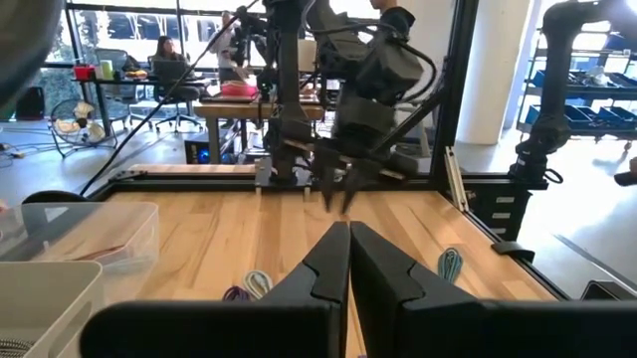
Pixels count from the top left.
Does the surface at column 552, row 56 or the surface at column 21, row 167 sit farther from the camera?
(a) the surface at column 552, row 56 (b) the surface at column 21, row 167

b

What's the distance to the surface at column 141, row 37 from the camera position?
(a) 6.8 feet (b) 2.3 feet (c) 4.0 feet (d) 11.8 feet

d

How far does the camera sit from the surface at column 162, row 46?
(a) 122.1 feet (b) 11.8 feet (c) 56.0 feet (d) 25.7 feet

b

